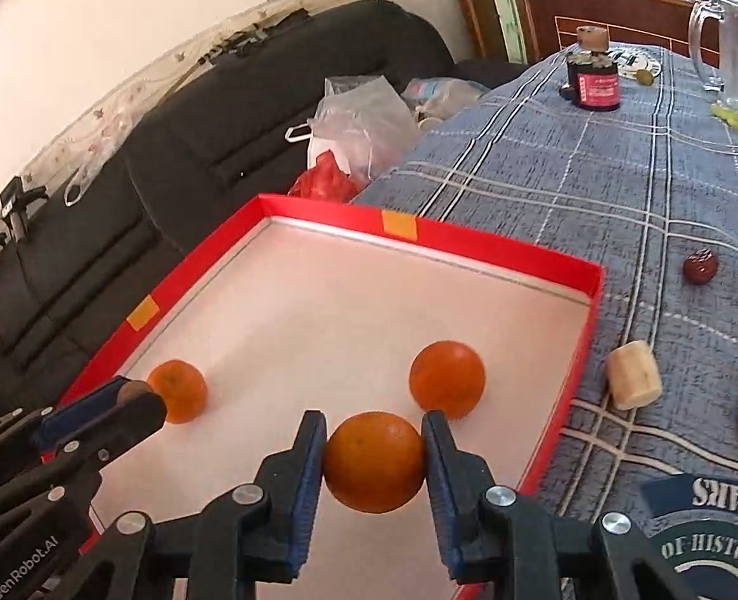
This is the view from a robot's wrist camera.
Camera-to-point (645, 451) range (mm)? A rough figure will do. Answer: 128 mm
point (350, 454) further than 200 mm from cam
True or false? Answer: false
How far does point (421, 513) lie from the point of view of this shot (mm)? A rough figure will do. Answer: 141 mm
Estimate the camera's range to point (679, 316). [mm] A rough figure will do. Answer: 161 mm
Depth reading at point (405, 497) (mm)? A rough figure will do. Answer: 101 mm
